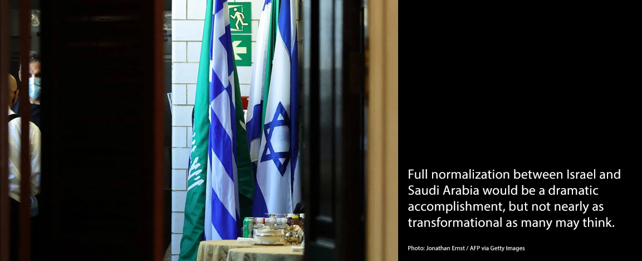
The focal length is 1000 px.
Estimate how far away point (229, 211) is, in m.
6.046
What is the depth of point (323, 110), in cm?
380.5
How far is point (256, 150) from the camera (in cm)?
628.3
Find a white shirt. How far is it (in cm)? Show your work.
Location: (16, 157)
Edge pixels: (19, 201), (21, 118)
Span in pixels = √((21 − 19)² + (201 − 118)²) = 83 px
Physical span ≈ 40.4 cm
Depth = focal length × physical span / span in pixels = 1000 × 40.4 / 83 = 486.7 cm
